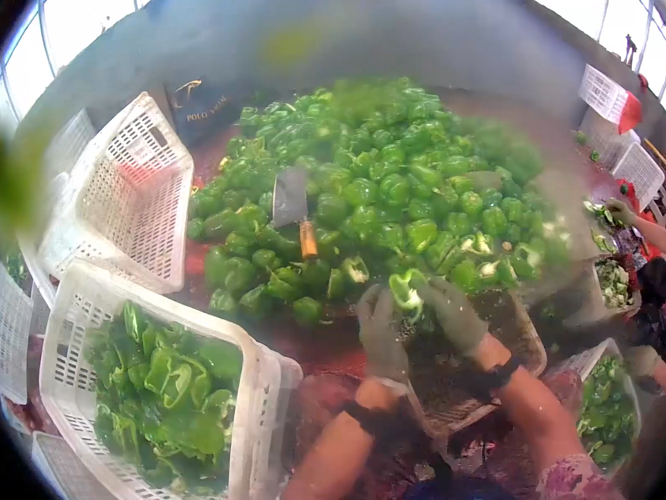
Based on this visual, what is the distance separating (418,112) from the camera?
732 millimetres

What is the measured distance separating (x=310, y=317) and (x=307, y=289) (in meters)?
0.06

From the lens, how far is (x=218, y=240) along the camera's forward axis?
66.0 centimetres

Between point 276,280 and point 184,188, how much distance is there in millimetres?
507

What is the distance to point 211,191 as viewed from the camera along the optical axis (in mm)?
642

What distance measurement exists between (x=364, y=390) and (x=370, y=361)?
42mm

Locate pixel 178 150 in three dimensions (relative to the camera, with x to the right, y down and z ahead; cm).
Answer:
(-54.7, -33.2, 72.4)

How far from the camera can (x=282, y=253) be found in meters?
0.59

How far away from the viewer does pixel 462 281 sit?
0.49 m

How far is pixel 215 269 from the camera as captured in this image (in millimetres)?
538

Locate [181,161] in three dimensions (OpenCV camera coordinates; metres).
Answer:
(-0.545, -0.300, 0.753)

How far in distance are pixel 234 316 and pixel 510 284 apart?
2.088 feet

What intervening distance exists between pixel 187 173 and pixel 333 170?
541mm

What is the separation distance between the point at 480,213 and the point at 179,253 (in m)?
0.81

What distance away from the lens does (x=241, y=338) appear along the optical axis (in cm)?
24.7

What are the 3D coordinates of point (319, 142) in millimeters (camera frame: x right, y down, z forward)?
(-48, -342, 766)

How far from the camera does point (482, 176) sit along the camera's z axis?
636 mm

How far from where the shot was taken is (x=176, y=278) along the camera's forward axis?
1.849 ft
